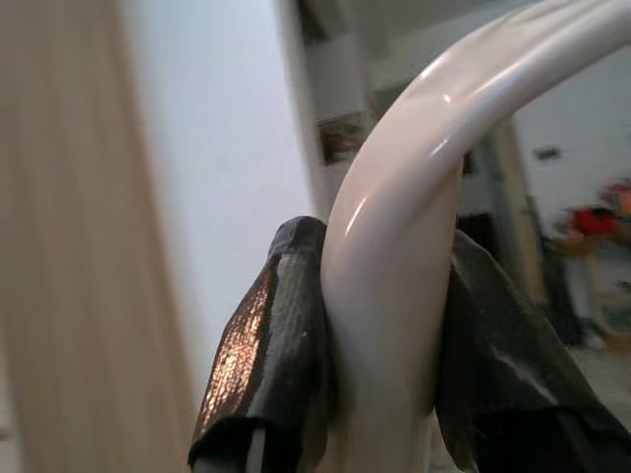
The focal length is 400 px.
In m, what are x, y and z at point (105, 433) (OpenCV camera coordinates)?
(-0.433, 0.410, 0.812)

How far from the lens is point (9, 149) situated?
771 mm

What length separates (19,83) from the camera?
80.4cm

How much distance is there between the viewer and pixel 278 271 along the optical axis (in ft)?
0.227

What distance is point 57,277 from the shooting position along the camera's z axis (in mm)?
802

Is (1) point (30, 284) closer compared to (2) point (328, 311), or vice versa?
(2) point (328, 311)

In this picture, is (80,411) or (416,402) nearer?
(416,402)

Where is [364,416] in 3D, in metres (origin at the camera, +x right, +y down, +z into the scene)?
(0.008, 0.032, 0.069)

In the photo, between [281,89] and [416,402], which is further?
[281,89]

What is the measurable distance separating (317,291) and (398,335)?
0.048ft

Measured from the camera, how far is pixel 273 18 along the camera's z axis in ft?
3.136

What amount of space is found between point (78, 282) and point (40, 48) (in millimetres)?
514

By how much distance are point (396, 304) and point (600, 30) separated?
53 millimetres

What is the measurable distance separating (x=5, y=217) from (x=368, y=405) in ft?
2.968

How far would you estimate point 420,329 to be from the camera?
0.206ft

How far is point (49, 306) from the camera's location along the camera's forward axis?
774 mm

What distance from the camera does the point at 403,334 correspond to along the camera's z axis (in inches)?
2.45

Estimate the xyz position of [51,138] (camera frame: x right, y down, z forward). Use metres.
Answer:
(-0.563, -0.200, 0.843)

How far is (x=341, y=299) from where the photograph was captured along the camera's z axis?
2.42 inches

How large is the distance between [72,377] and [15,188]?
1.262 feet
